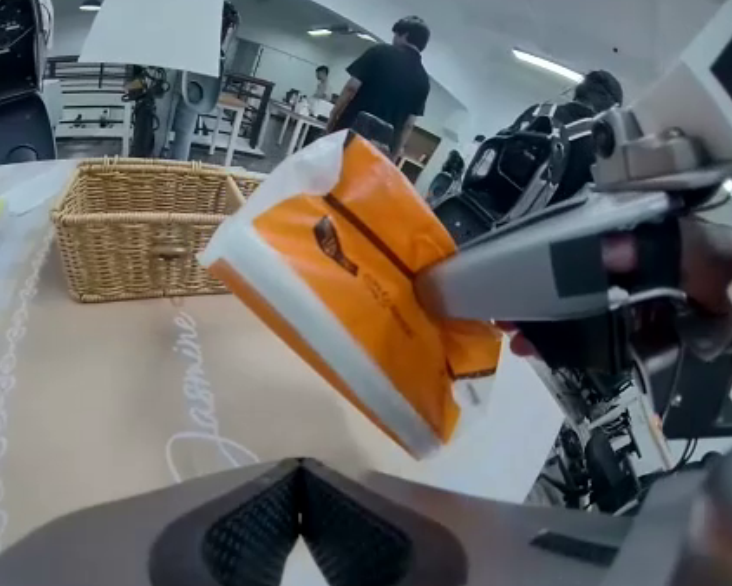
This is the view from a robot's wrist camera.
**What's the spatial distance between the surface at (x=528, y=233) and the pack located at (x=354, y=304)?**
6.7 cm

**does the pack located at (x=354, y=304) exceed 8 cm in distance from the camera**
Yes

**camera to the surface at (x=255, y=103) distance pls**
311.3 cm

**Depth of the surface at (x=314, y=309) from the viewer?**
8.7 cm

**At what distance from the camera does the surface at (x=413, y=144) appear?**
517.1 cm

**Pick the nearer of the surface at (x=528, y=233) and the surface at (x=429, y=394).**
The surface at (x=528, y=233)

**Would you say the surface at (x=351, y=259) is behind the surface at (x=179, y=297), depth-wise, from the camera's view?**
No

